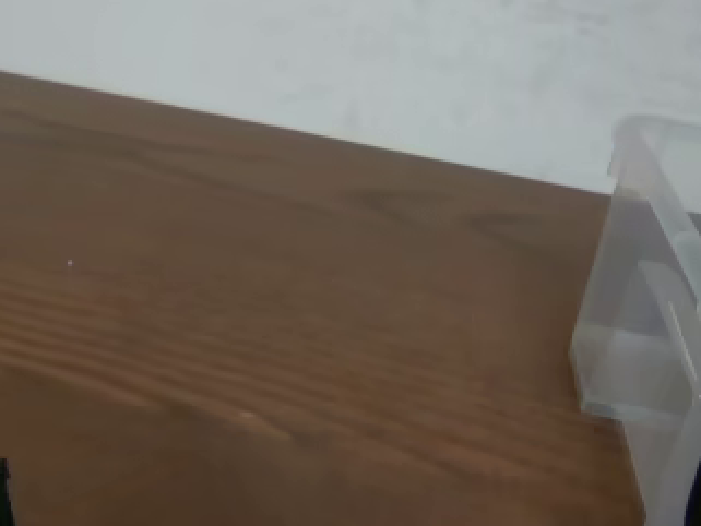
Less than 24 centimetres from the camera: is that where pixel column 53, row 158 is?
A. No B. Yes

A.

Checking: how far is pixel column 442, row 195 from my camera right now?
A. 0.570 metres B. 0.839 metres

A.

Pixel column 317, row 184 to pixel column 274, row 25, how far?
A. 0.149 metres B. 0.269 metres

A.

